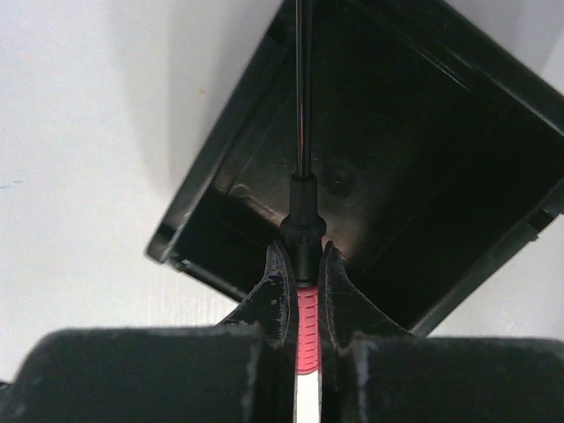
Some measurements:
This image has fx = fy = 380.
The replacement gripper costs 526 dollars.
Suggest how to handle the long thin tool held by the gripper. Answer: grip it firmly by its handle
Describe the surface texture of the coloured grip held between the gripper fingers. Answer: small raised bumps or ridges
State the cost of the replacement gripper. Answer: The replacement gripper costs 526 dollars.
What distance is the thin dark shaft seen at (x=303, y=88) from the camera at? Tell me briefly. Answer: 11.9 centimeters from the camera.
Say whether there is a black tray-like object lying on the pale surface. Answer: Yes, a black tray-like object is lying on the pale surface.
